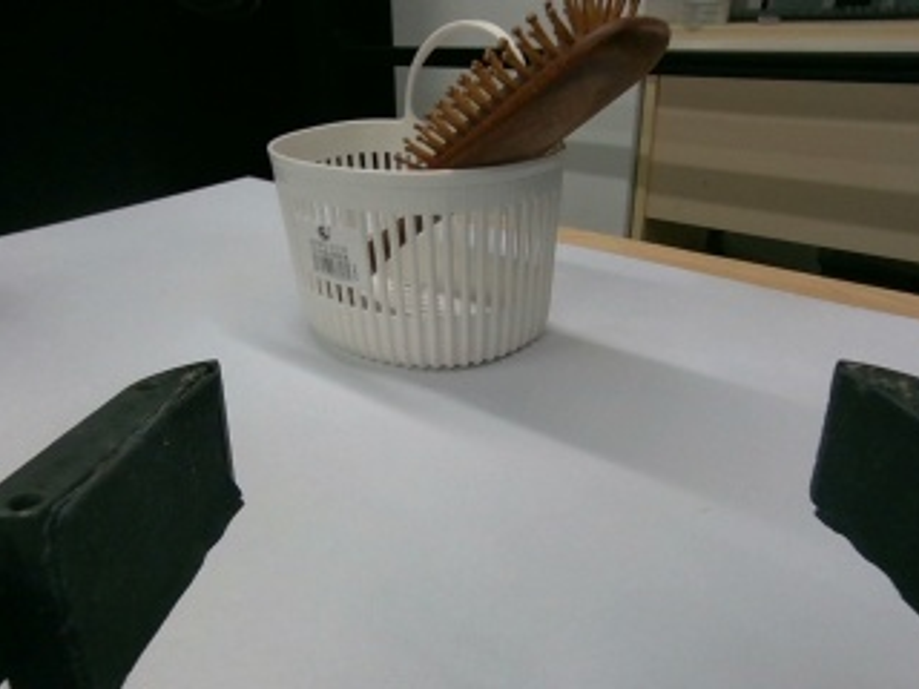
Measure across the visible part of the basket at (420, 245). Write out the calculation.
Actual size ~ 14.0 cm
Edge pixels: (288, 235), (562, 170)
Apparent size = sqrt((562 - 288)**2 + (235 - 170)**2) = 282 px
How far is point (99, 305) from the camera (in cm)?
40.0
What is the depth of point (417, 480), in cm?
24.3
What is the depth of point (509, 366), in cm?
31.9
